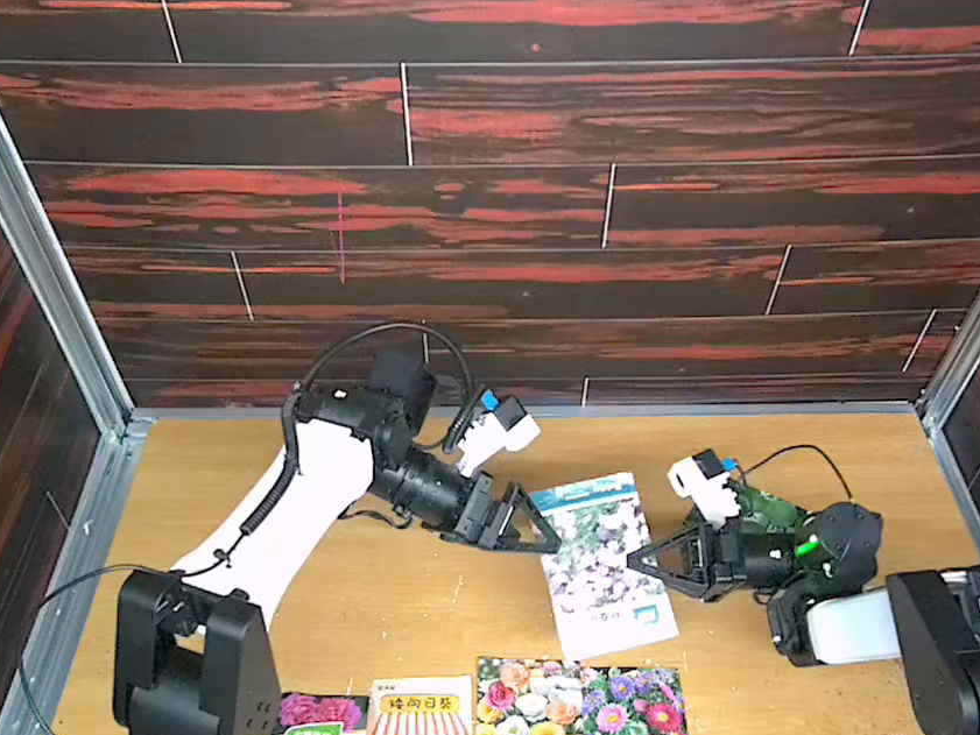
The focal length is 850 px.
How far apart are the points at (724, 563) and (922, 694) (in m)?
0.238
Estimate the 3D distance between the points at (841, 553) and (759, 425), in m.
0.508
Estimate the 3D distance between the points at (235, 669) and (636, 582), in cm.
43.4
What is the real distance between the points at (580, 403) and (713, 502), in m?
0.418
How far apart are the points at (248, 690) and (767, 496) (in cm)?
79.3
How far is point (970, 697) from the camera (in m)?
0.545
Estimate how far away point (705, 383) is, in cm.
122.2
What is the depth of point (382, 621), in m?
1.012
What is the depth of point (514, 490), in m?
0.747
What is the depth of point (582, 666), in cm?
97.0
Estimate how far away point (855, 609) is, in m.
0.714
